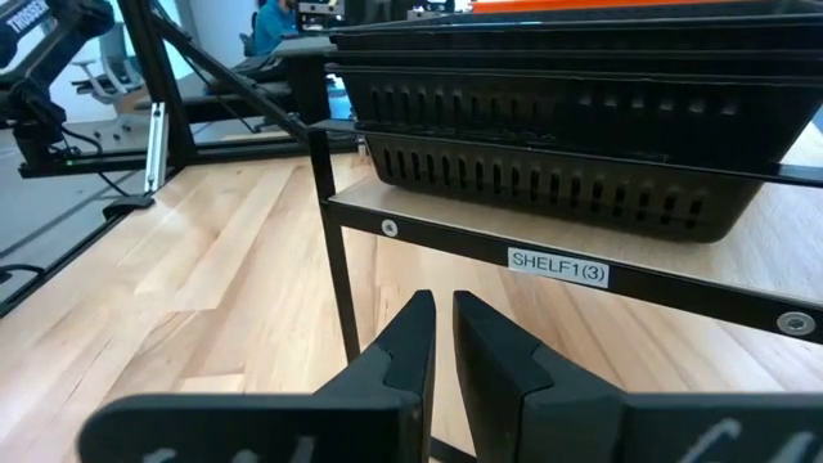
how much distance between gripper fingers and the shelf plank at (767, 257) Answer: Approximately 10 centimetres
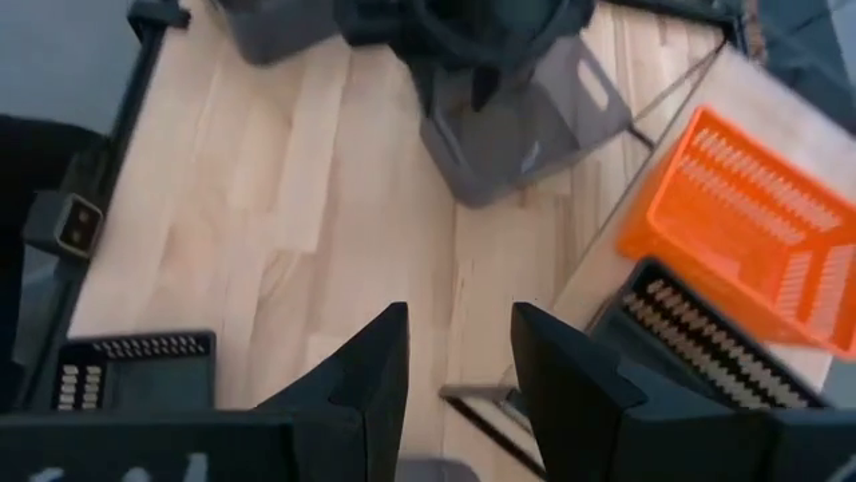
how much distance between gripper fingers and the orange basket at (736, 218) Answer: Approximately 35 centimetres
